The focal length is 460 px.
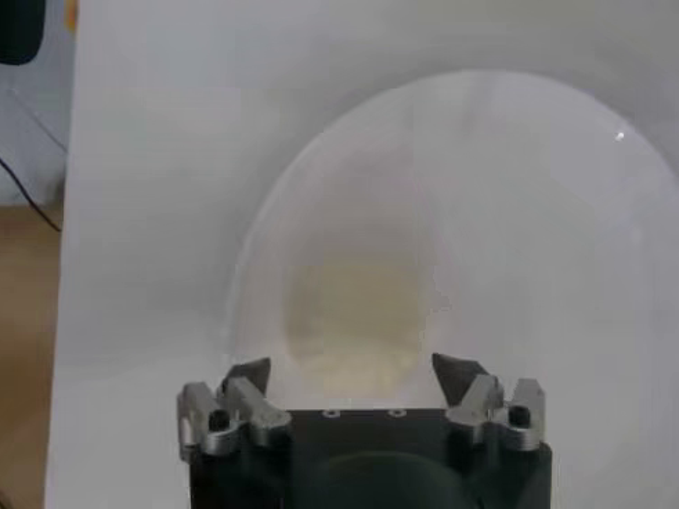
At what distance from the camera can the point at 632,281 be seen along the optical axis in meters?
0.30

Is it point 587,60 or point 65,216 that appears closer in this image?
point 65,216

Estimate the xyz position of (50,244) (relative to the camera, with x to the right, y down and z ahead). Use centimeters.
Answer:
(-63.5, -2.3, 98.4)

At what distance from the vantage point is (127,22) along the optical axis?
0.25 m

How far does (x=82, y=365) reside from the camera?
25.1cm

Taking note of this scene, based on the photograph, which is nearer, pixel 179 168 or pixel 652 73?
pixel 179 168

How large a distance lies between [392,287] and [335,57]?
5.53 inches

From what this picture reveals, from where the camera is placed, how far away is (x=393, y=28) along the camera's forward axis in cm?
27.7

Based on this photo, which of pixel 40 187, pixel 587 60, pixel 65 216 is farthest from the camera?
pixel 40 187

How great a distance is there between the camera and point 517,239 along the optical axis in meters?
0.29

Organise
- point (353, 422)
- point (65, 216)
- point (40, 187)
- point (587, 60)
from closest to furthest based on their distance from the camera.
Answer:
point (353, 422) → point (65, 216) → point (587, 60) → point (40, 187)

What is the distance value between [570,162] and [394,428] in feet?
0.70

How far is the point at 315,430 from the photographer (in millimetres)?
153

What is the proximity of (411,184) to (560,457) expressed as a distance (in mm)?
207

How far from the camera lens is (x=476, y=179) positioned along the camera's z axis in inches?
10.97

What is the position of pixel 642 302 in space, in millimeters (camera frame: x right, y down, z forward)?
(202, 32, 304)

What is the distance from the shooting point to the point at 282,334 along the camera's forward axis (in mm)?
257

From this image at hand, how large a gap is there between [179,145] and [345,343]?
148mm

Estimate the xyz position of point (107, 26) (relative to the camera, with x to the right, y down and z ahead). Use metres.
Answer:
(-0.128, -0.125, 0.249)

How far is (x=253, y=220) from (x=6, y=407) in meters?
1.06

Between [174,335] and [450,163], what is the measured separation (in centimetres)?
19.0

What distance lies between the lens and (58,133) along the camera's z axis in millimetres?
734

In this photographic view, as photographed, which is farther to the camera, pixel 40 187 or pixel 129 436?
pixel 40 187
